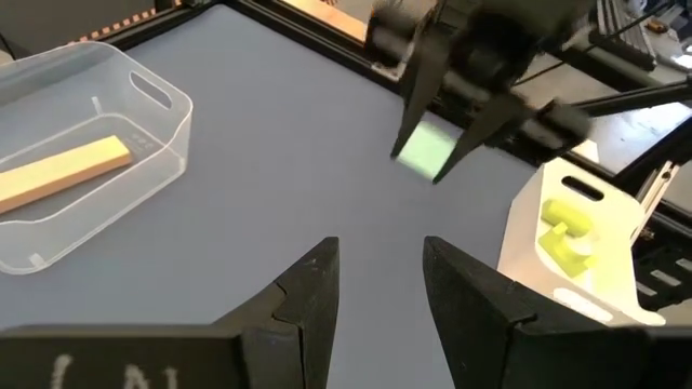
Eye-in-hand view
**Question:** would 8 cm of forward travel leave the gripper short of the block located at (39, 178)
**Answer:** Yes.

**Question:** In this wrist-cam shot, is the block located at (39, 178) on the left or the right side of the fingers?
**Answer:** left

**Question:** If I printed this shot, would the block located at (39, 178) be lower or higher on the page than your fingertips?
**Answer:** Higher.

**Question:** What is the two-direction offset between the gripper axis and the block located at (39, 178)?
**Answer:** 28.2 cm to the left; 3.2 cm down.

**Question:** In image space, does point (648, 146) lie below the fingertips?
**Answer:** No.

